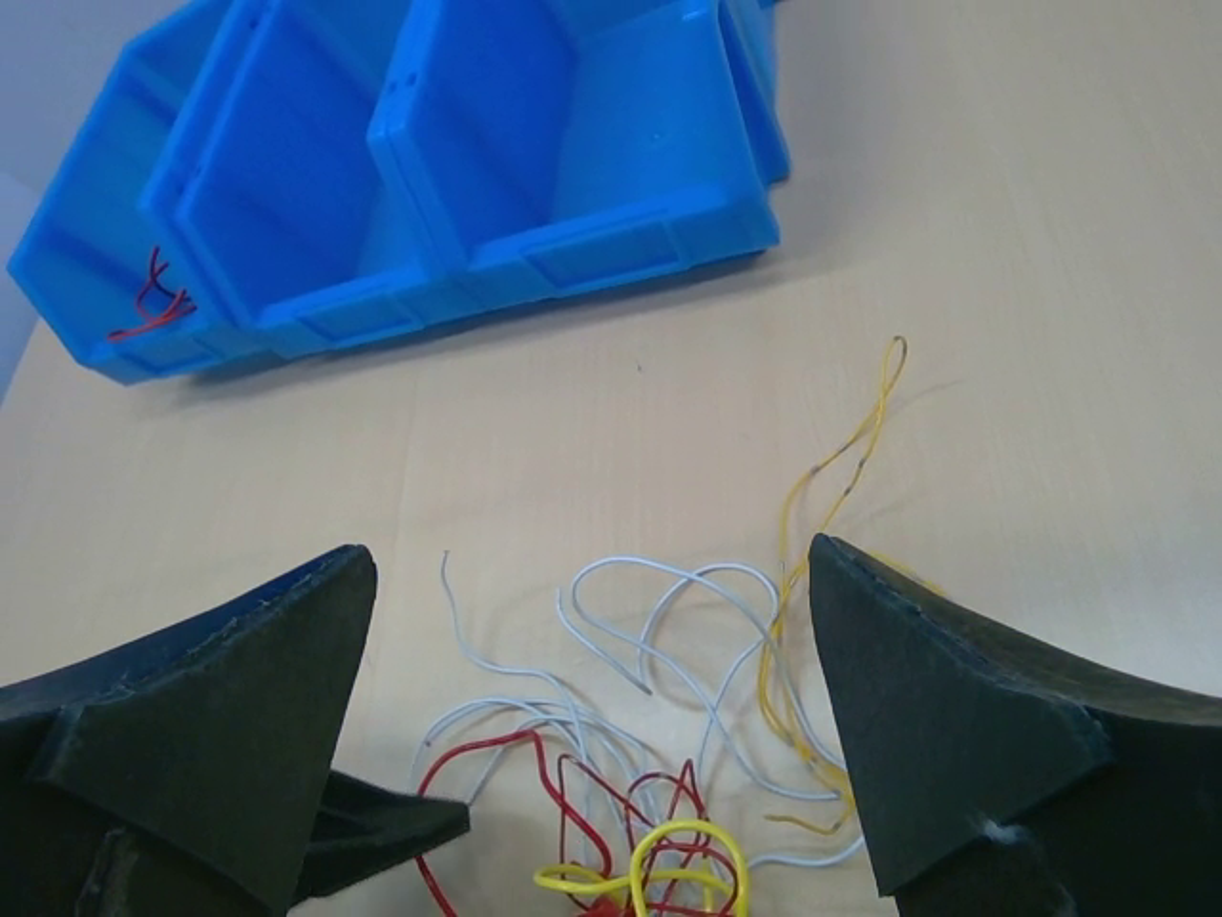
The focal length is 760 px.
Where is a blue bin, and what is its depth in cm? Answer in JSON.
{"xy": [575, 144], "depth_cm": 44.1}
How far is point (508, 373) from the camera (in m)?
0.394
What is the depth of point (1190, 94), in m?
0.287
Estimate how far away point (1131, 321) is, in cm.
26.3
